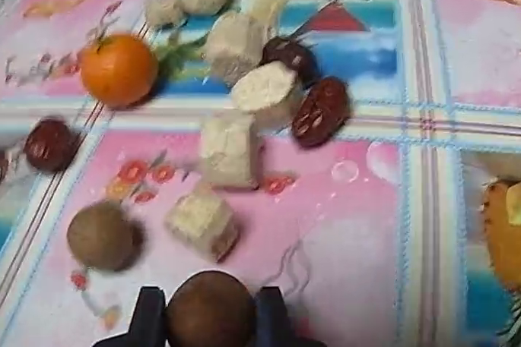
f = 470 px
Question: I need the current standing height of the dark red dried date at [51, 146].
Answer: 0.6 in

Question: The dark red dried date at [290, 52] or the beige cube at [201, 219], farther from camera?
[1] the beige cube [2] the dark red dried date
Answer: [2] the dark red dried date

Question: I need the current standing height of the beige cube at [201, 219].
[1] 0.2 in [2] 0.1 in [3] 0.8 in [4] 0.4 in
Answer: [3] 0.8 in

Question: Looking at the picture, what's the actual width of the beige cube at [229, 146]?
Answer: 0.8 in

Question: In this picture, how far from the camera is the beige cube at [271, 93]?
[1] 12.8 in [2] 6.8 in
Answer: [2] 6.8 in

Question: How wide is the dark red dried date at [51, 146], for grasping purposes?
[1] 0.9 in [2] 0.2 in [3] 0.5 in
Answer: [1] 0.9 in

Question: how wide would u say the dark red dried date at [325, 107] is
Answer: 0.7 in

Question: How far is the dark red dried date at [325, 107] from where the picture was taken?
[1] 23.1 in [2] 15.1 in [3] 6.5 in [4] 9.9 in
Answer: [3] 6.5 in

